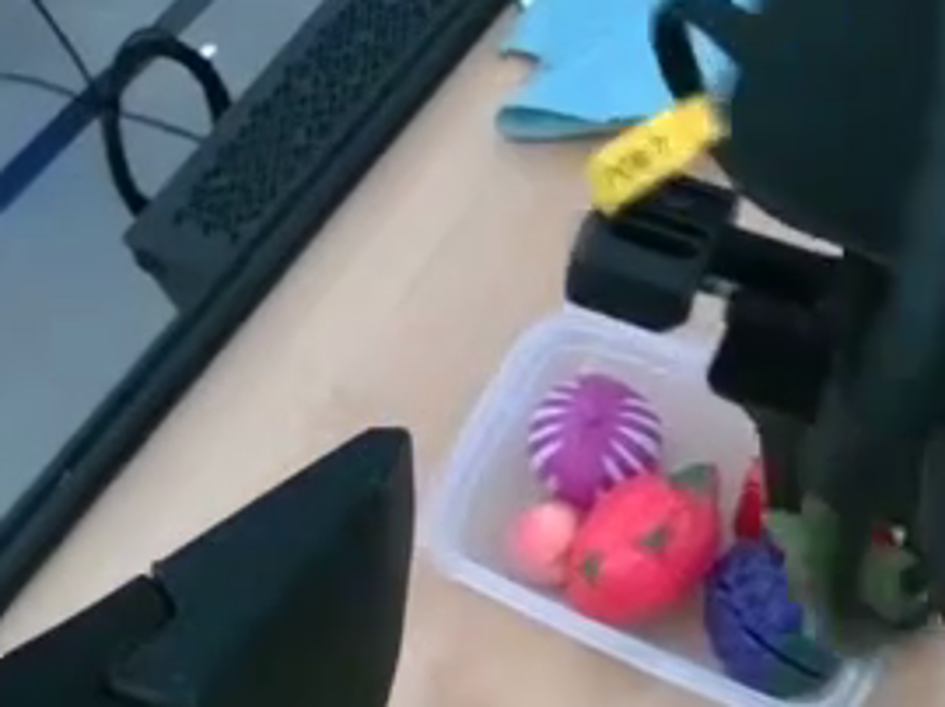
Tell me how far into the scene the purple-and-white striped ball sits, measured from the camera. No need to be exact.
45 centimetres
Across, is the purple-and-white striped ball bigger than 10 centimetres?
No
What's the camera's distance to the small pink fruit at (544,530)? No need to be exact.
44 centimetres
